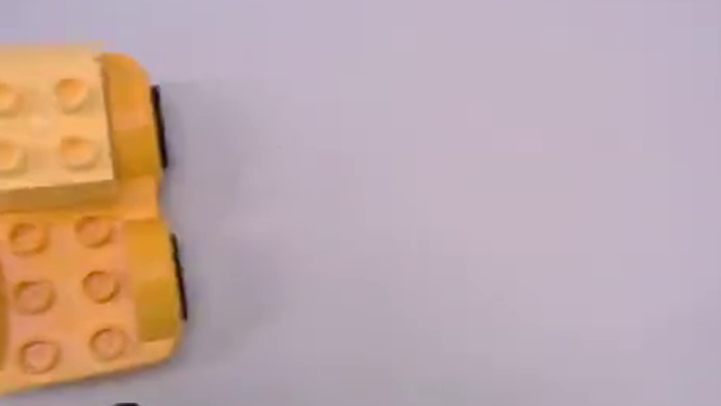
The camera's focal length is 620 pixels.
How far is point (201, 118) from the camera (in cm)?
21.1
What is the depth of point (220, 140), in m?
0.212
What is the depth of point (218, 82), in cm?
21.7
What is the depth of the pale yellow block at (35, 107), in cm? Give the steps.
Real size ≈ 4.2 cm
Opposite edges: (31, 47), (43, 200)
Size in pixels = sqrt((43 - 31)^2 + (200 - 47)^2) = 153 px
Depth = focal length * real size / size in pixels = 620 * 4.2 / 153 = 17.0 cm
